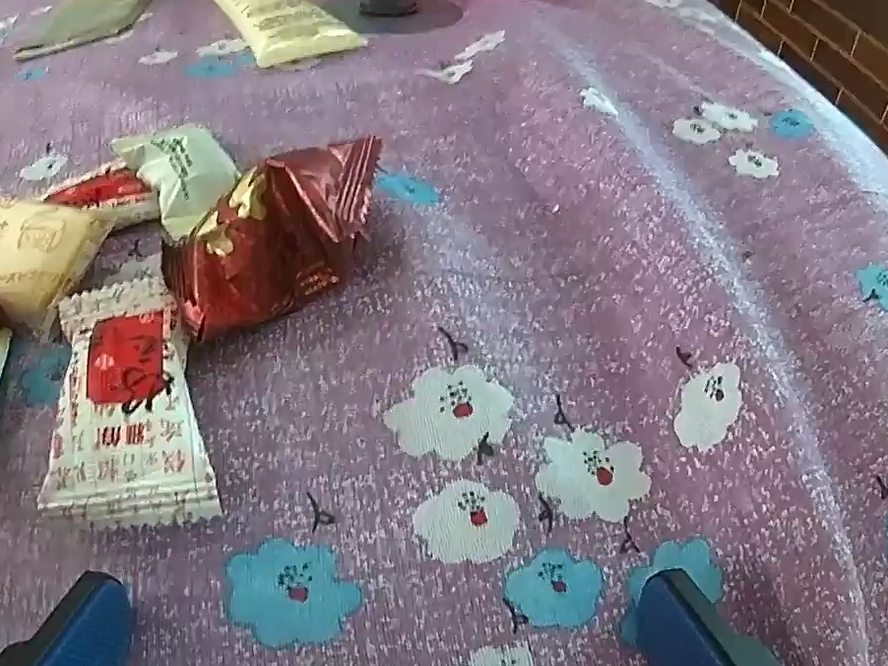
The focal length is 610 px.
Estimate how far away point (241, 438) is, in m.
0.13
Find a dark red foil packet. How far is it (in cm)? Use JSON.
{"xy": [279, 242], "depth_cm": 13.3}
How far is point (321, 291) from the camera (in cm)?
14.4
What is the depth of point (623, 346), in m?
0.14
